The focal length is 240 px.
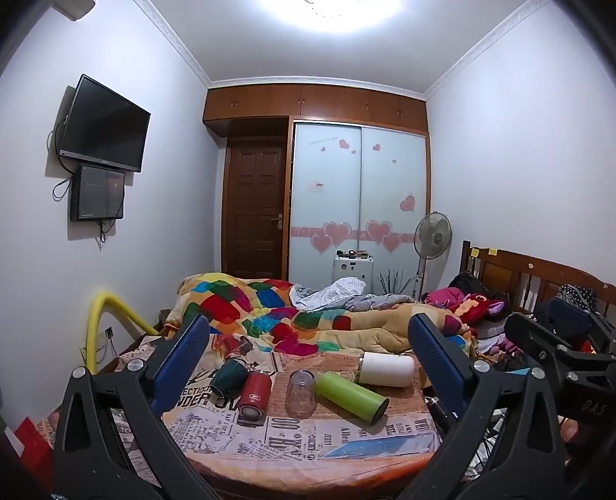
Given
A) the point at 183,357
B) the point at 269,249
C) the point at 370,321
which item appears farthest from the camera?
the point at 269,249

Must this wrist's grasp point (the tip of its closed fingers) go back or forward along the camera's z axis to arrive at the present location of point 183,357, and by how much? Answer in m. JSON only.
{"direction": "back", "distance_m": 0.048}

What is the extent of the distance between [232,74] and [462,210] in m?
2.748

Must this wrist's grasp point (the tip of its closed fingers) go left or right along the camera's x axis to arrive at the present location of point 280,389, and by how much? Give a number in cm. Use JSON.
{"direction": "left", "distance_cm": 7.0}

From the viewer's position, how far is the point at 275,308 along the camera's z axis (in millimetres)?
1191

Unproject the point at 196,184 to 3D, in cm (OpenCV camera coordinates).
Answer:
(-125.5, -71.9, 238.0)

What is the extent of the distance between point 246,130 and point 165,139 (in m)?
1.294

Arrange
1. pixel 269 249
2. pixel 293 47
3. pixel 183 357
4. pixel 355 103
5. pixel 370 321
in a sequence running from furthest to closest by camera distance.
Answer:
1. pixel 269 249
2. pixel 355 103
3. pixel 293 47
4. pixel 370 321
5. pixel 183 357

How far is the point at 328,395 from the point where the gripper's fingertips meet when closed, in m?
0.441

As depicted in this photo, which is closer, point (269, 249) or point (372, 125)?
point (372, 125)

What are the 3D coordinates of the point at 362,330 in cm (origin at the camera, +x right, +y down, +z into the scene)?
(21.9, 33.7, 91.0)

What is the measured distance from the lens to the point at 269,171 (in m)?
2.967

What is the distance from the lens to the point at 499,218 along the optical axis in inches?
48.93

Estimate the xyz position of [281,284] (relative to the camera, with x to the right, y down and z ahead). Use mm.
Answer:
(-163, 219, 1408)

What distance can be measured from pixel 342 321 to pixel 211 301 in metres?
0.592

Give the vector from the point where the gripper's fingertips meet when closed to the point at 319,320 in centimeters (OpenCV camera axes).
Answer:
(5.2, 29.6, 92.0)

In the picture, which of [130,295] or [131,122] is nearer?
[131,122]

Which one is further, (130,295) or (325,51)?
(325,51)

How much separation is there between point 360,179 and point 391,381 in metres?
2.181

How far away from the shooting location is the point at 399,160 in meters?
2.323

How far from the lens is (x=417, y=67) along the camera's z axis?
63.55 inches

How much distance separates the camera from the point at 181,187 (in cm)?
204.5

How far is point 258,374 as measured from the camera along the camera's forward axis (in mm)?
490

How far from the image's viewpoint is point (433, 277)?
225.2 cm

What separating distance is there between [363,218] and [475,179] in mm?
1221

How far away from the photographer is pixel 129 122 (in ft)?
3.324

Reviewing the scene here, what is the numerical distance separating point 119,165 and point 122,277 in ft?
2.414
